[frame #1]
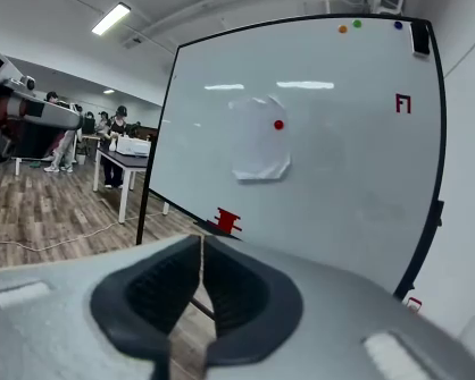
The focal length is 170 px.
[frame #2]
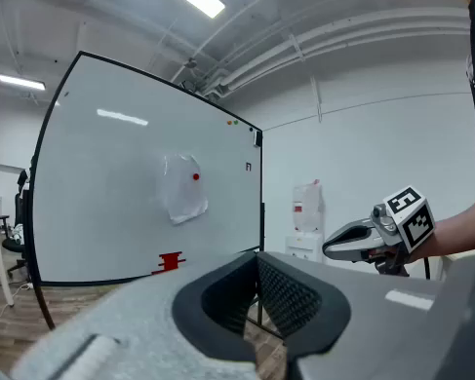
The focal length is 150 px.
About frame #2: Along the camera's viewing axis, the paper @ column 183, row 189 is 0.68 m out.
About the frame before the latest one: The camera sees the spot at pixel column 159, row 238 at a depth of 1.92 m.
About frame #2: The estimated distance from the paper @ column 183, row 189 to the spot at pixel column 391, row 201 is 0.73 m.
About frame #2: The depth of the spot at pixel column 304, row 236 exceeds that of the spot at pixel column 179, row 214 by 0.59 m.
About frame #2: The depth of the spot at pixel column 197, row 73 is 2.21 m.
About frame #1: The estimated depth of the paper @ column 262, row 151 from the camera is 0.60 m.
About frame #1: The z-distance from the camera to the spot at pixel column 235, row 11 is 2.05 m.
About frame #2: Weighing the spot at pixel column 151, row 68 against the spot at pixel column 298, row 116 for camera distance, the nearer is the spot at pixel column 298, row 116.
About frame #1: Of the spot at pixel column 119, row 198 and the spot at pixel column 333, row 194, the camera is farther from the spot at pixel column 119, row 198.
